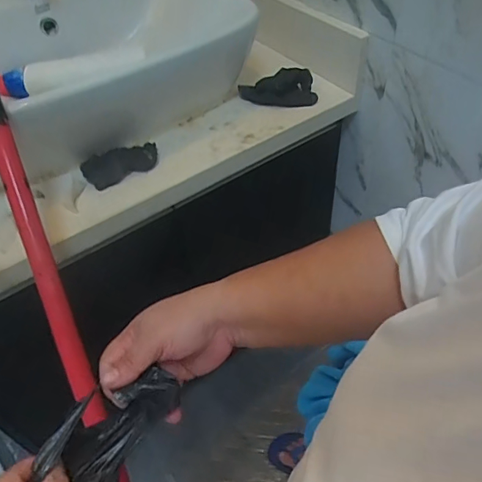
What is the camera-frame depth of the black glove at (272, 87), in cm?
81.9
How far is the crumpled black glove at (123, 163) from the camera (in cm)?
69.2
